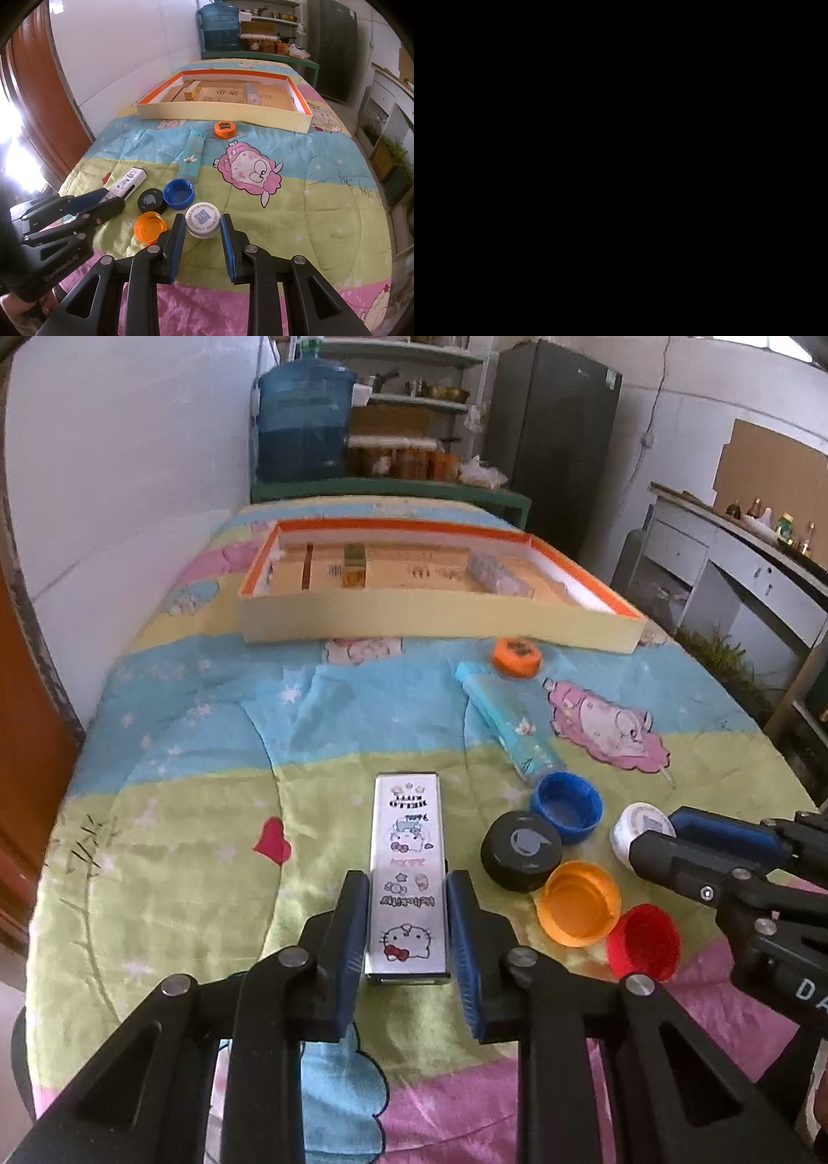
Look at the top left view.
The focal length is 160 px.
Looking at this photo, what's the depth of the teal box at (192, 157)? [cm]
18.2 centimeters
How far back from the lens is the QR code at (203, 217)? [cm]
12.6 centimeters
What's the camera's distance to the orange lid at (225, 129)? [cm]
20.8 centimeters
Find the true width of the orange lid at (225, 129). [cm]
2.9 centimeters
